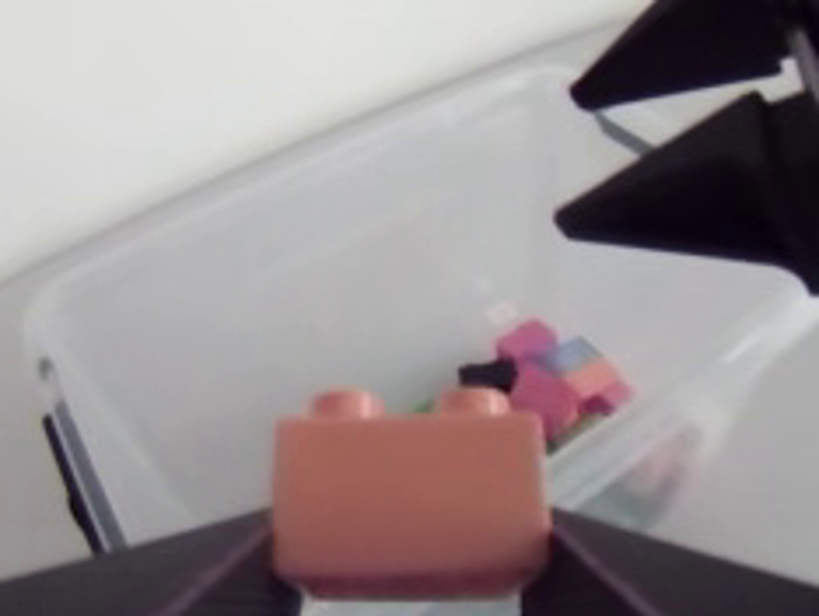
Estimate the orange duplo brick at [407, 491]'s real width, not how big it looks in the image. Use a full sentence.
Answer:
Measured across, the orange duplo brick at [407, 491] comes to 22 millimeters.
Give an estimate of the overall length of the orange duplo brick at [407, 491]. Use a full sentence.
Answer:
Physically, the orange duplo brick at [407, 491] is about 32 millimeters in length.
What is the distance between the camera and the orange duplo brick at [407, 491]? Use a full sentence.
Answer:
The estimated depth of the orange duplo brick at [407, 491] from the camera is 92 millimeters.
